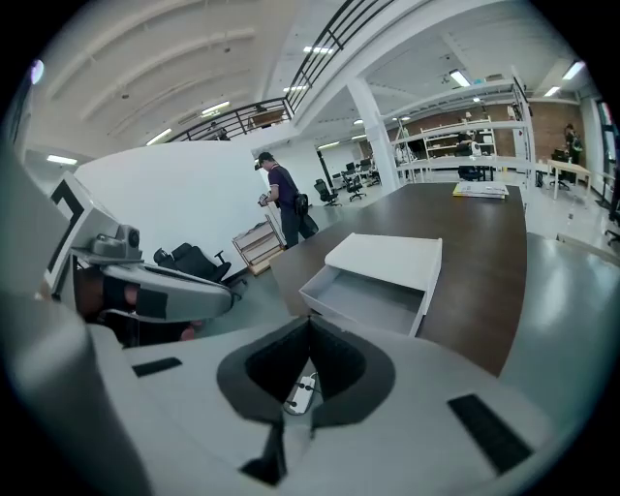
How far away does the spot at (280, 158) sit from the point where this was shot? Use metres. Roughly is fine.
4.8 m
How far is the spot at (289, 118) from me, looking through this camera? Use metres. Roughly is fine.
3.8 m
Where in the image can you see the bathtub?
can't see any bathtub
Locate the drawer and estimate the distance from the camera (metres).
(364, 302), 0.3 m
